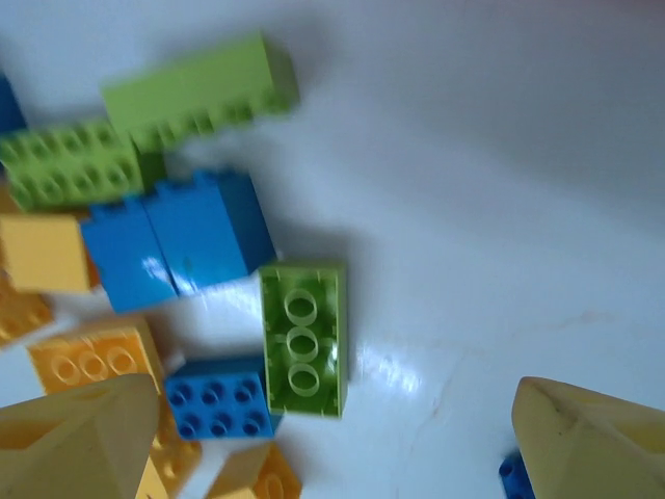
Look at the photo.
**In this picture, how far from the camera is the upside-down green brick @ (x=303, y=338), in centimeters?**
Its depth is about 16.8 cm.

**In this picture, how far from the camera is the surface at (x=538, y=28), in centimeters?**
Its depth is about 14.1 cm.

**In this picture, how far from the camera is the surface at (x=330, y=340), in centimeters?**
Its depth is about 16.3 cm.

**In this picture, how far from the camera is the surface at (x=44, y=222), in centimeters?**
Its depth is about 16.3 cm.

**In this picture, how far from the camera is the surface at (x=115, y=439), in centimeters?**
Its depth is about 7.8 cm.

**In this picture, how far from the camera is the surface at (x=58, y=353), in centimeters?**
Its depth is about 19.0 cm.

